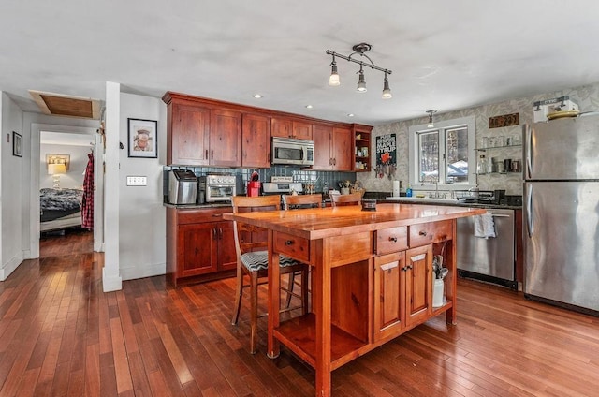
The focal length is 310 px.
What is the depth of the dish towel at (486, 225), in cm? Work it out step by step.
Endpoints: (486, 212), (486, 238)
True size ≈ 28.8 cm
Size in the image = 238 - 212 = 26 px
Depth = focal length × true size / size in the image = 310 × 28.8 / 26 = 343.4 cm
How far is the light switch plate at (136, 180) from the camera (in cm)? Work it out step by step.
Endpoints: (126, 181), (147, 181)
True size ≈ 24.9 cm
Size in the image = 147 - 126 = 21 px
Depth = focal length × true size / size in the image = 310 × 24.9 / 21 = 367.6 cm
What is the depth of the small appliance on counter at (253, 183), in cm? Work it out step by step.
Endpoints: (255, 170), (252, 197)
True size ≈ 36.5 cm
Size in the image = √((255 - 252)² + (197 - 170)²) = 27 px
Depth = focal length × true size / size in the image = 310 × 36.5 / 27 = 419.1 cm
